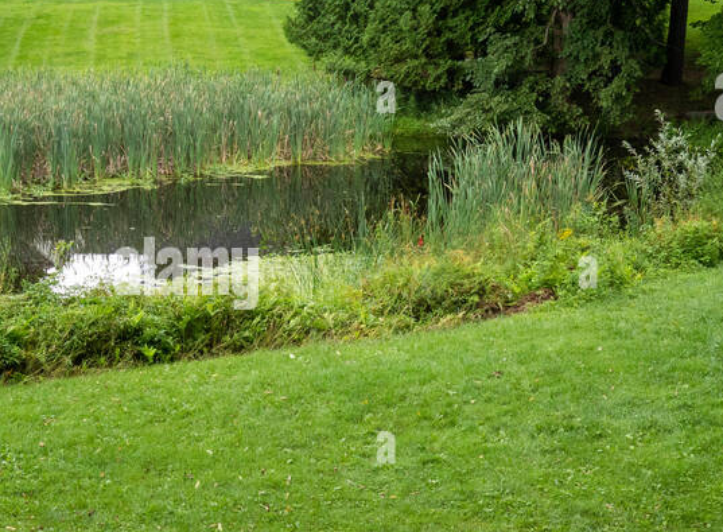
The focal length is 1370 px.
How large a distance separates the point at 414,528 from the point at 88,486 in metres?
2.21

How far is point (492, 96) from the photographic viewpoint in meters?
28.6

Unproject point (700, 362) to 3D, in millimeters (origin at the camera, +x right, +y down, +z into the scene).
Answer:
(2727, 797, 11564)

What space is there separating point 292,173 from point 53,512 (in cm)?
1667

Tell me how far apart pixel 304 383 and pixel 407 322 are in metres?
2.73

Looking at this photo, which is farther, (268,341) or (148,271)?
(148,271)

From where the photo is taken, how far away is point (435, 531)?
8.55 meters

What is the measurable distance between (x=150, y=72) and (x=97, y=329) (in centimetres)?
1868

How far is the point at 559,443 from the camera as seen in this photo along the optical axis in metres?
10.0

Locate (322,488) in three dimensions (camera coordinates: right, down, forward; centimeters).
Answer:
(-26, 149, 920)

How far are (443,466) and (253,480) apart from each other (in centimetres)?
135

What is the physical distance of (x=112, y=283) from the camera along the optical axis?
1523 centimetres

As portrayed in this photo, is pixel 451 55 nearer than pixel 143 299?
No

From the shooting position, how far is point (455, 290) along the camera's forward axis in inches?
579

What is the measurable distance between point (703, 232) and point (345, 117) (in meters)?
11.5

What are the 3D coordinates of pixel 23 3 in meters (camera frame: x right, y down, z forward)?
(-11.22, -8.76, 45.20)

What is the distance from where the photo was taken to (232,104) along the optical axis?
971 inches

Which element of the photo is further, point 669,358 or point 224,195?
point 224,195

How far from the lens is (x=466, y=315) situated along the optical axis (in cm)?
1426

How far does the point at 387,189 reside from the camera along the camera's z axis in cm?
2367

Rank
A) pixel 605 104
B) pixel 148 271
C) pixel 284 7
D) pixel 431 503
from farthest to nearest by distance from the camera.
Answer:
1. pixel 284 7
2. pixel 605 104
3. pixel 148 271
4. pixel 431 503

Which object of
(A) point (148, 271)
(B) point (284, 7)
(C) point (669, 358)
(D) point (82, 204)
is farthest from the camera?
(B) point (284, 7)

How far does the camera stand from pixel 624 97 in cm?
2798
